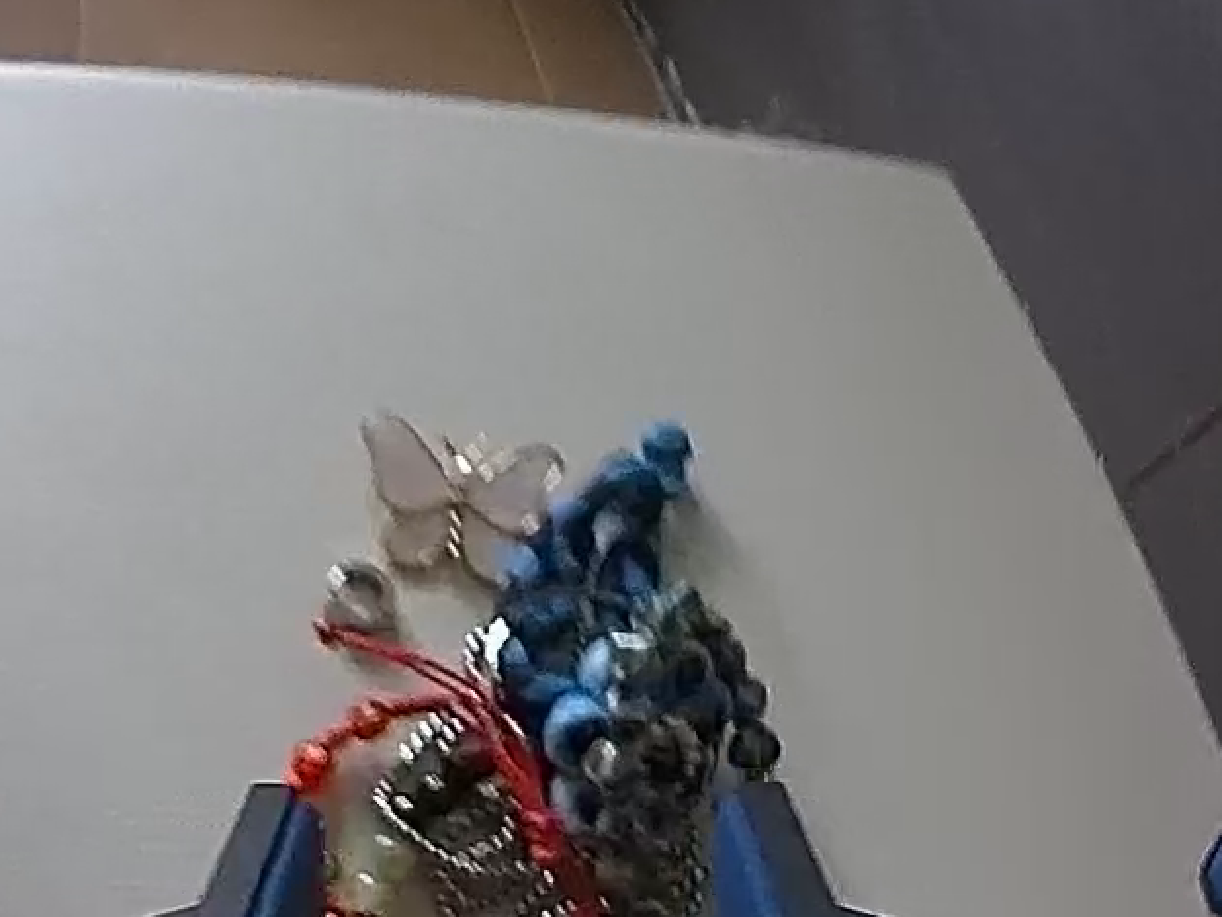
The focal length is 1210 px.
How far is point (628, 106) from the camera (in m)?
1.07
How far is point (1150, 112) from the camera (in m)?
0.63
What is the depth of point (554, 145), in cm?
30.4
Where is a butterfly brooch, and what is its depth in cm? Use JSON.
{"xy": [450, 507], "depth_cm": 23.1}
